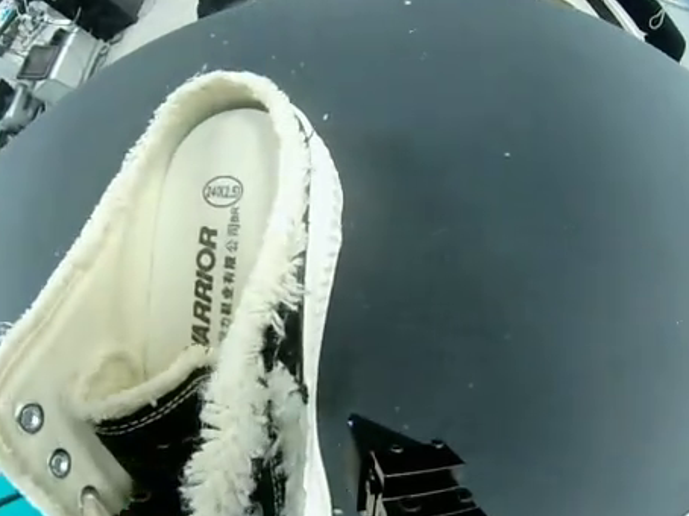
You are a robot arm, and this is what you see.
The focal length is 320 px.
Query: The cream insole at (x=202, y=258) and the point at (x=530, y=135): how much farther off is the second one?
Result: Approximately 2.7 cm
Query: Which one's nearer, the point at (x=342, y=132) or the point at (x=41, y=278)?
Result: The point at (x=342, y=132)
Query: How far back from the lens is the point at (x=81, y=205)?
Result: Approximately 15.6 cm
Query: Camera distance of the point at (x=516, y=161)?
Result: Approximately 12.4 cm
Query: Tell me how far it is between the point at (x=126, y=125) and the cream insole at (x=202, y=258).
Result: Approximately 14.0 cm
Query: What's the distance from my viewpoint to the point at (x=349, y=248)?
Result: Approximately 12.8 cm
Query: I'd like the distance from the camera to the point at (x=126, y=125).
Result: Approximately 15.8 cm
